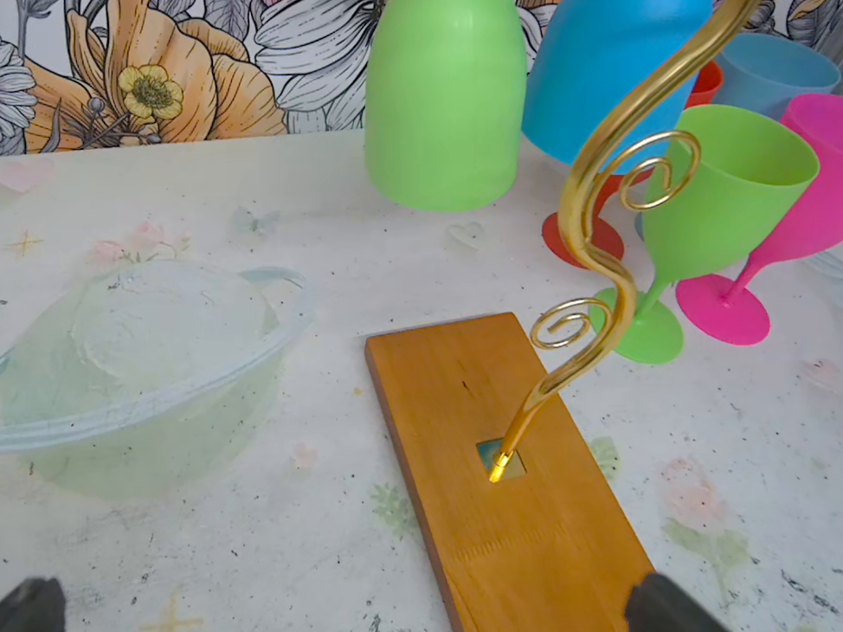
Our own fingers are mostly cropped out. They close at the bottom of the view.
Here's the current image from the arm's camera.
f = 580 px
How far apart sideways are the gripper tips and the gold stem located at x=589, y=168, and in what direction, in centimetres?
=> To be in line with the gold stem located at x=589, y=168, the fingertips should slide 9 centimetres to the right.
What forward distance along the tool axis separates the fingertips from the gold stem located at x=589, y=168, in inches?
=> Along where the gripper points, the separation between its tips and the gold stem located at x=589, y=168 is 6 inches.
